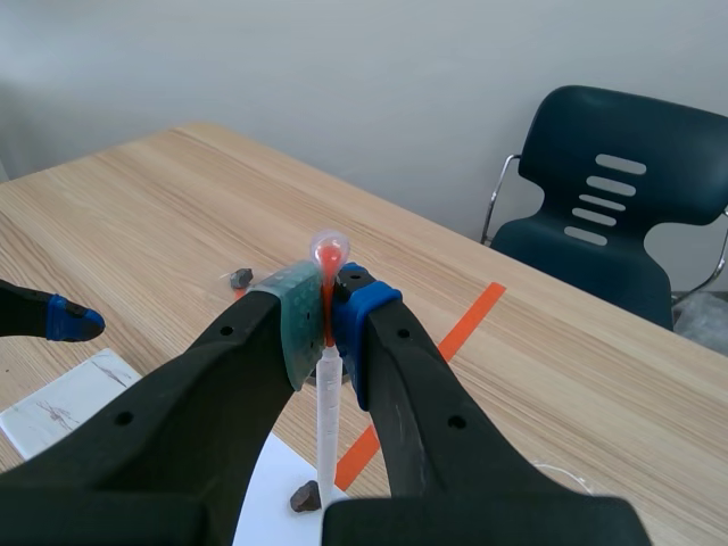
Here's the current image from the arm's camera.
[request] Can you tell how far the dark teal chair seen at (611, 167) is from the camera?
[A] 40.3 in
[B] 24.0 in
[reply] A
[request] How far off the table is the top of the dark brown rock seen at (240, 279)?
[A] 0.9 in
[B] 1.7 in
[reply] A
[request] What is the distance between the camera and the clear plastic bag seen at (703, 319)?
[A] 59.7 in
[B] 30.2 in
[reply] A
